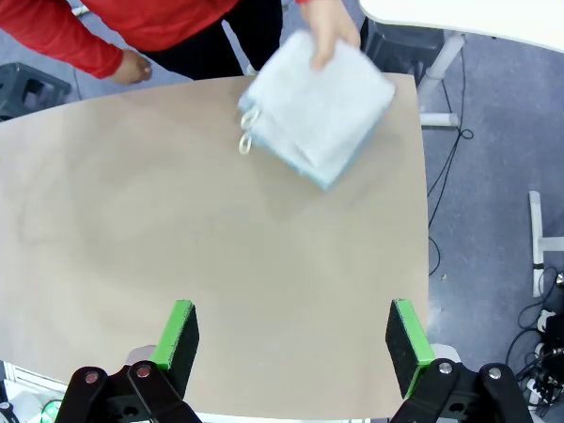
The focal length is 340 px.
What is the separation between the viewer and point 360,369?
0.509 meters

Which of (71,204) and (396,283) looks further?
(71,204)

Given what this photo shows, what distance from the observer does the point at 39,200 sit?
1.970 ft

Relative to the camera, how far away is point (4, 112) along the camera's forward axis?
1.245 meters

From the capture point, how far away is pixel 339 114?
1.517 feet

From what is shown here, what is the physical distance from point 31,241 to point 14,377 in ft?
1.761

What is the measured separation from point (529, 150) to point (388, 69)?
85.6 cm

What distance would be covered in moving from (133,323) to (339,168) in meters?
0.445

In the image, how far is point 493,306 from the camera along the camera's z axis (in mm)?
1309

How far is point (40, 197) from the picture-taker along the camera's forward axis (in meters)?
0.601

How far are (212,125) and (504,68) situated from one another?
1.643 m

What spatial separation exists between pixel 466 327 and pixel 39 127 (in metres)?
1.697

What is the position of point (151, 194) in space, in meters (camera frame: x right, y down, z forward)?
(-0.230, -0.032, 0.574)

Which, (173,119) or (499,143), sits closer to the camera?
(173,119)

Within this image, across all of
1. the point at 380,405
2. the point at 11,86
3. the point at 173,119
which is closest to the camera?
the point at 380,405

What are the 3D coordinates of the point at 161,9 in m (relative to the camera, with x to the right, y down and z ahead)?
(-0.208, -0.351, 0.493)

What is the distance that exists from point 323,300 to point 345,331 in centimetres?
6.3

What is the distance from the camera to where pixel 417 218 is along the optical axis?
0.527m

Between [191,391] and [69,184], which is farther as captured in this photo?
[69,184]

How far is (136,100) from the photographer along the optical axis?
1.969 ft

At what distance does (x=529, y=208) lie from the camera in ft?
4.374

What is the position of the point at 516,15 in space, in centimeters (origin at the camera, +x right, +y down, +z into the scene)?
(53.6, -45.5, 55.3)

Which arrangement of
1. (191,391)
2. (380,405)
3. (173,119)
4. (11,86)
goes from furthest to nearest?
(11,86) → (173,119) → (191,391) → (380,405)
